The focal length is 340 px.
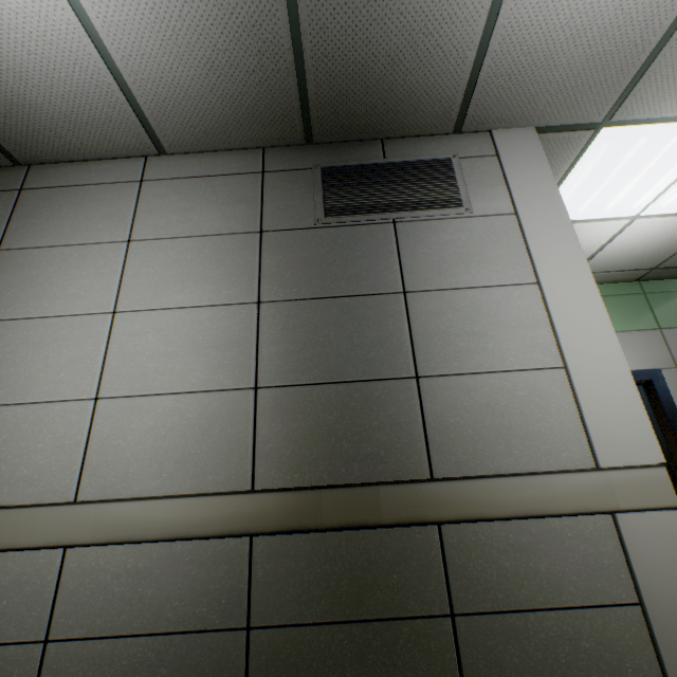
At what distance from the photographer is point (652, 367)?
4008 mm

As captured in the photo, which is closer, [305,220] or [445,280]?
[445,280]

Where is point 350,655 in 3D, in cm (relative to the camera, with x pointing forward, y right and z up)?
(131, 5, -123)

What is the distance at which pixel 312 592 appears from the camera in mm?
1389

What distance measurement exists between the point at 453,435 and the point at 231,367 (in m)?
1.15

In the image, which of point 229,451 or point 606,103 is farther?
point 606,103

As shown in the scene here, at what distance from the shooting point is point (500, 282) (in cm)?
189

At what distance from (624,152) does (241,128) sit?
2787mm

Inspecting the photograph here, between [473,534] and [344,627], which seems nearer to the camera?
[344,627]

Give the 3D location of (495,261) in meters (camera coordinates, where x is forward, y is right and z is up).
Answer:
(1.94, 0.90, 0.44)

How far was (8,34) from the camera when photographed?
5.45 ft

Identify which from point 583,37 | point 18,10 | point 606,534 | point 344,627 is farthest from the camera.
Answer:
point 583,37

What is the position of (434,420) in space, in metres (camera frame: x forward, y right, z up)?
(1.62, 0.46, -0.39)

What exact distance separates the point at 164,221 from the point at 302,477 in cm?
175

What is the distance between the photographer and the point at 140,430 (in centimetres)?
166

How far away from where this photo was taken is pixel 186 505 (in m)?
1.48

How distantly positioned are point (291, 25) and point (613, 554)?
2.85 m

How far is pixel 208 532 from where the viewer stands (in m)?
1.44

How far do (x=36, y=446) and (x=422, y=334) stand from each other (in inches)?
78.4

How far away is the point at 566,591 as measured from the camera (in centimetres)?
136

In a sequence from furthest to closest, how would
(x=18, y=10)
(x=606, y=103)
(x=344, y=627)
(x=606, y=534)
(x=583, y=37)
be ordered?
(x=606, y=103) → (x=583, y=37) → (x=18, y=10) → (x=606, y=534) → (x=344, y=627)

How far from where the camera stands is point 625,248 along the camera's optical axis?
3.70 metres

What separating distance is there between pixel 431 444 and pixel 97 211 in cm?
245
